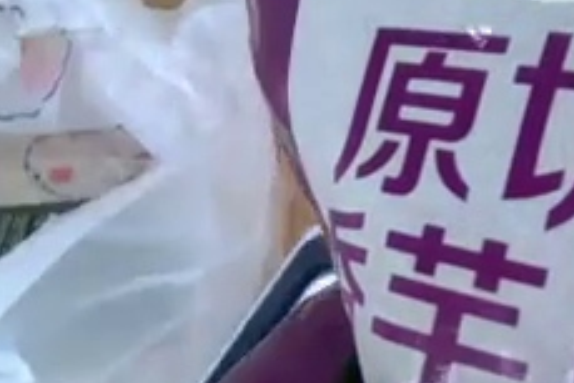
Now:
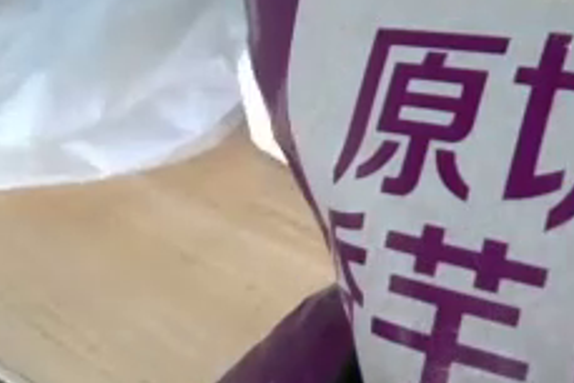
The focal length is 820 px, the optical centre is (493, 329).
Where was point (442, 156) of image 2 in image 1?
moved
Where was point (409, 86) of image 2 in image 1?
moved
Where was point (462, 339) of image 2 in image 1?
moved
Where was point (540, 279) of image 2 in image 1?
moved
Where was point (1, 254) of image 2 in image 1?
out of view
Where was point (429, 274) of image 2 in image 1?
moved
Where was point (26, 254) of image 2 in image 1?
out of view
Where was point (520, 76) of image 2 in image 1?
moved
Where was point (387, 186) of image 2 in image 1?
moved
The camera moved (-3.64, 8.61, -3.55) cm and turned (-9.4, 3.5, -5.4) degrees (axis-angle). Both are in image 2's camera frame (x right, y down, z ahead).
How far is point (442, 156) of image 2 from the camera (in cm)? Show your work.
Match in image 1: it moved, so can't triangulate
Depth by eye ≈ 7.2 cm
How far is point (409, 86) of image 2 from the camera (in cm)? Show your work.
Match in image 1: it moved, so can't triangulate
Depth by eye ≈ 7.4 cm
